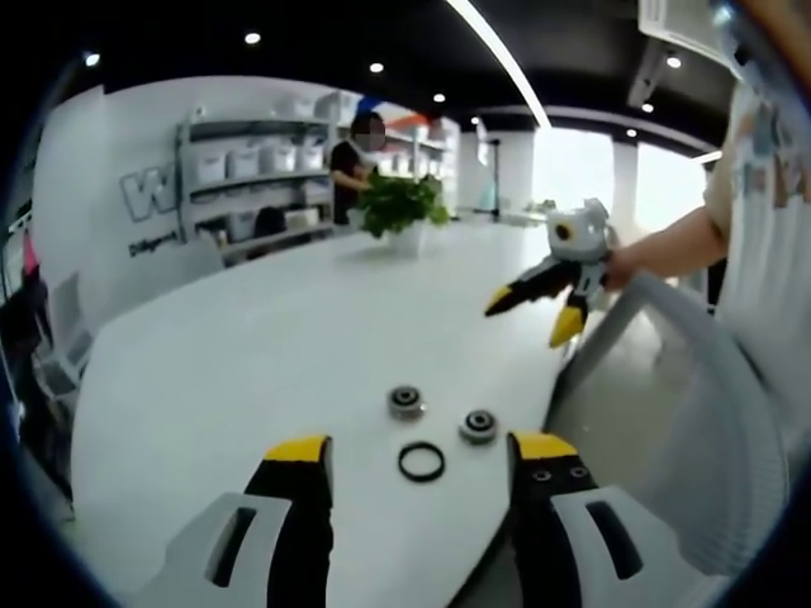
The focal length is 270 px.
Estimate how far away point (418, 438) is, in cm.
26.1
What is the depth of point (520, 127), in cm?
395.9
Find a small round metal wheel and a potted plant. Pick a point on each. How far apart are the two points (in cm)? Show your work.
Small round metal wheel: at (479, 424), depth ≈ 25.2 cm
Potted plant: at (398, 205), depth ≈ 86.5 cm
Offset in the image plane ≈ 49.0 cm
Depth offset = 86.5 − 25.2 = 61.3 cm
Distance = √(offset in the image plane² + depth offset²) = √(49.0² + 61.3²) = 78.5 cm
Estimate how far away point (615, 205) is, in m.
3.59
